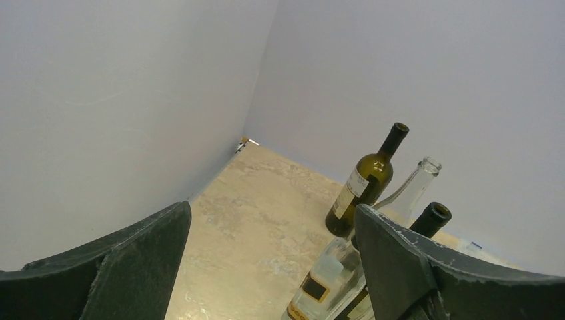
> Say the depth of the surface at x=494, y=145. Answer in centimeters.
65.7
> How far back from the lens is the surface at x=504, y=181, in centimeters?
68.7
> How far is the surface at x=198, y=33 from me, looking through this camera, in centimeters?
44.9
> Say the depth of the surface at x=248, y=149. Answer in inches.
32.5
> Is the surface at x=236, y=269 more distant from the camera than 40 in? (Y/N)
N
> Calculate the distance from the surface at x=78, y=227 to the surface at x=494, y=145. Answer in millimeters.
818
